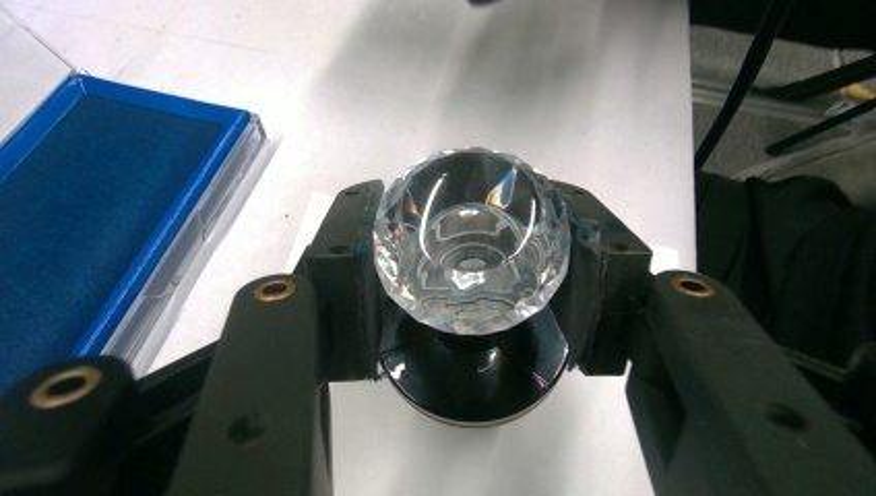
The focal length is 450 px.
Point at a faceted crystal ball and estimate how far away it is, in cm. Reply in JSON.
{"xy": [443, 207], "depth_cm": 10.3}
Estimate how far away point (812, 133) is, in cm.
117.0
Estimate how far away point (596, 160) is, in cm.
19.6
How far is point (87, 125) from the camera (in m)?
0.181
